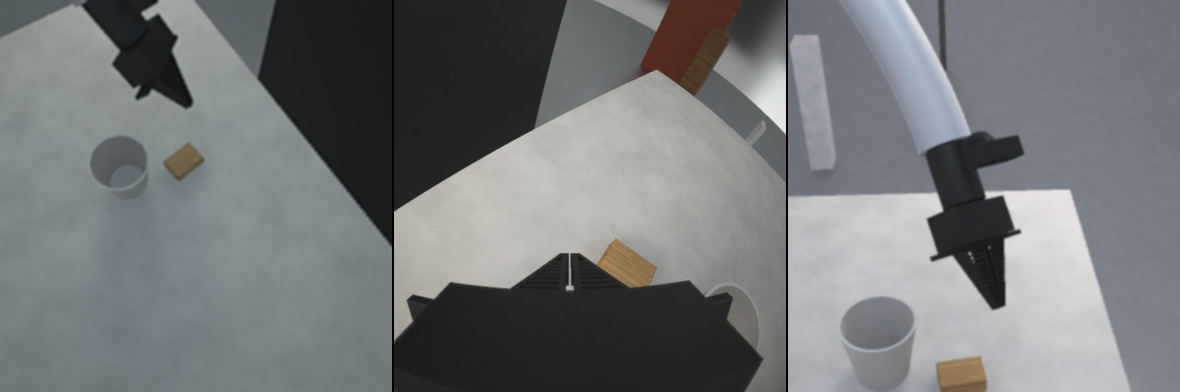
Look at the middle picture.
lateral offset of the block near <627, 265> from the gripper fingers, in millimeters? It comes to 51 mm to the right.
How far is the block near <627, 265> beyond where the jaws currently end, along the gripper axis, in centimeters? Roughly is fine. I'd say 5 cm.
